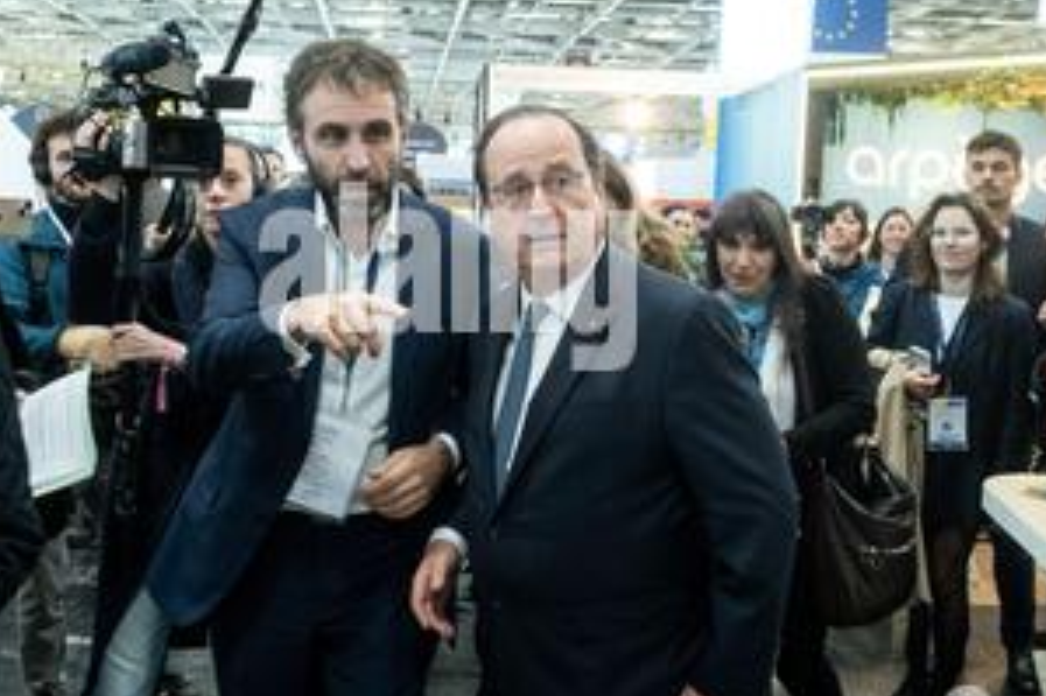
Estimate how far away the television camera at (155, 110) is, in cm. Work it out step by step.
Endpoints: (86, 99), (251, 99)
Real span ≈ 27.6 cm
Span in pixels = 251 - 86 = 165 px
Focal length ≈ 1100 px
Depth = focal length · real span / span in pixels = 1100 · 27.6 / 165 = 184.0 cm
